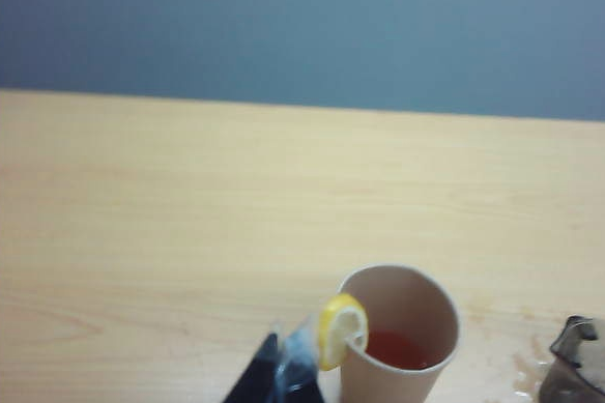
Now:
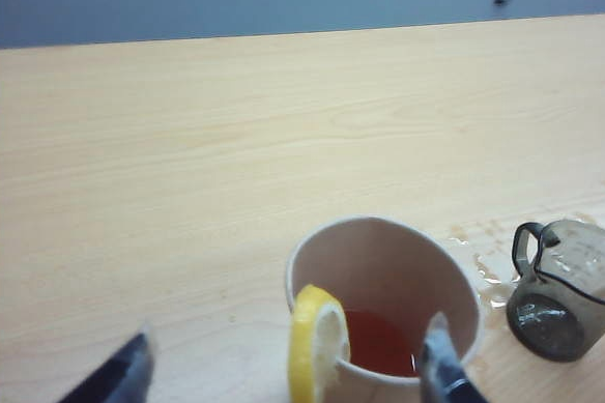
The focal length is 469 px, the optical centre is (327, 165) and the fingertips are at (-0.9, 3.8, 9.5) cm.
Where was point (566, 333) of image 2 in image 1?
out of view
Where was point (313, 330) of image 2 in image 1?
[335, 316]
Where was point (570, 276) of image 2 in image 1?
[592, 369]
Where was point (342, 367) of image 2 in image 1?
[350, 347]
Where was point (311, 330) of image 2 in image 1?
[333, 316]
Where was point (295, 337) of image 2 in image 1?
[323, 316]
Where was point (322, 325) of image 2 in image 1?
[343, 317]
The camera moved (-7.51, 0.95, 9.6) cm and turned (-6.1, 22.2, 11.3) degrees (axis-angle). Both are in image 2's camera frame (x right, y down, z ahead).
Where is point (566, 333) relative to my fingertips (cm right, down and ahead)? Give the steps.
Match in image 1: out of view, so can't triangulate
Depth by eye ≈ 25.5 cm
Right of the camera ≈ 12.8 cm
Down from the camera ≈ 9.1 cm
From the fingertips = (right, down, depth) - fingertips = (12.8, 9.1, 25.5) - (-0.9, 3.8, 9.5) = (13.7, 5.3, 16.0) cm
If I closed now, would that point be between the fingertips? no
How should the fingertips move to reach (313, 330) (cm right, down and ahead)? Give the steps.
Match in image 1: (335, 316)
Lens distortion: small
Without the rotation = (335, 316) rotated by (6.1, -22.2, -11.3) degrees = (175, 283)
Disparity in x = 175 - 313 = -138 px
Pixels from centre = 175 - 327 = -152 px
Depth = (focal length * move right - pixels from centre * move ahead) / disparity = (469 * (-7.51) - (-152) * 9.6) / (-138) = (-3522.19 - (-1459.2)) / (-138) = -2062.99 / (-138) = 14.9 cm
Right of the camera = (x - centre x) * depth / focal length = (313 - 327) * 14.9 / 469 = -0.4 cm
Down from the camera = (y - centre y) * depth / focal length = (330 - 165) * 14.9 / 469 = 5.2 cm
From the fingertips = (right, down, depth) - fingertips = (-0.4, 5.2, 14.9) - (-0.9, 3.8, 9.5) = (0.5, 1.4, 5.4) cm
If I closed now, would that point be between the fingertips? no
